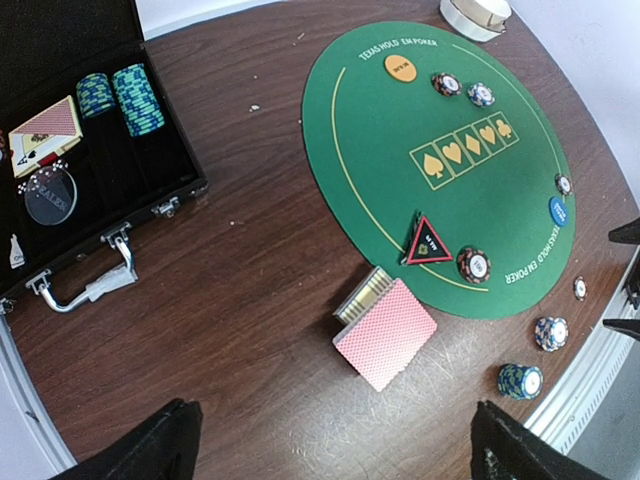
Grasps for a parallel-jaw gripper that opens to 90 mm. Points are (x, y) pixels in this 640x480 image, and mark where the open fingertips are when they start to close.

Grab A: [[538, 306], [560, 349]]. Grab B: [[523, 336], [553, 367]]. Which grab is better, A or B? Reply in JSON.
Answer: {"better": "A", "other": "slips"}

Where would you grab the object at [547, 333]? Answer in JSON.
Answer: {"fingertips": [[546, 358], [547, 311]]}

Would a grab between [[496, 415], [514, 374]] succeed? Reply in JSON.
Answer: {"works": false, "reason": "finger_hits_object"}

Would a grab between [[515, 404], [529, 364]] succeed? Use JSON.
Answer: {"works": true}

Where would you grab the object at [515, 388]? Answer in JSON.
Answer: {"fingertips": [[509, 405], [519, 356]]}

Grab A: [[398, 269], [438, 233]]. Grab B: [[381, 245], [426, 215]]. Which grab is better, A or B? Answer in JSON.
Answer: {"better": "A", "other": "slips"}

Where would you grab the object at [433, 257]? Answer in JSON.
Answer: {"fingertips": [[395, 269], [443, 238]]}

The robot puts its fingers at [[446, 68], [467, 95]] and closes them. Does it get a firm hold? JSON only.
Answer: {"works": false, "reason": "misses"}

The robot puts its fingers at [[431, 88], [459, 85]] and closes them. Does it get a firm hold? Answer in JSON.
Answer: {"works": true}

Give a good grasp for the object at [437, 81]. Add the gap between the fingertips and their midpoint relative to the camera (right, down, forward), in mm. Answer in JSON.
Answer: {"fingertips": [[434, 71], [458, 103]], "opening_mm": 63, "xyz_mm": [176, -244, 443]}

